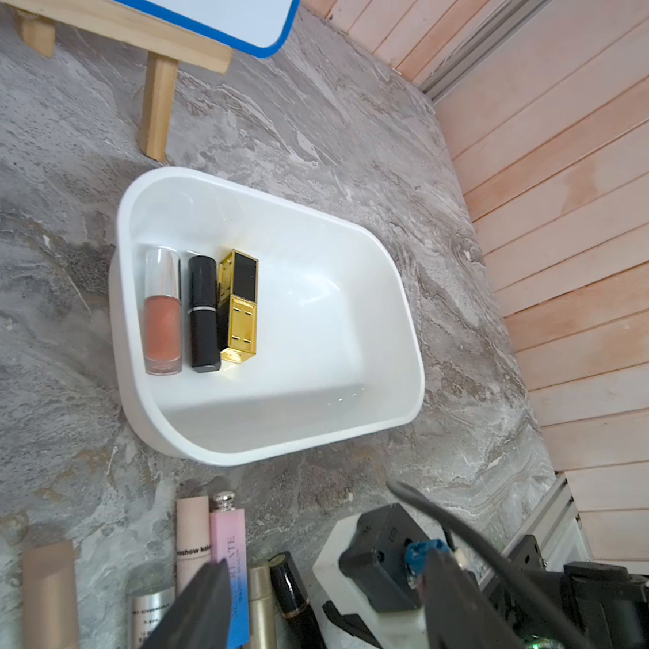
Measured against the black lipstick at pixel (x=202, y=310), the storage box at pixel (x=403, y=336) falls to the right in the image.
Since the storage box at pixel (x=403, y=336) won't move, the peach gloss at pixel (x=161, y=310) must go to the right in the image to meet it.
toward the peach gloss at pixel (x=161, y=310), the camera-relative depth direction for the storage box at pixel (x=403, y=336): closer
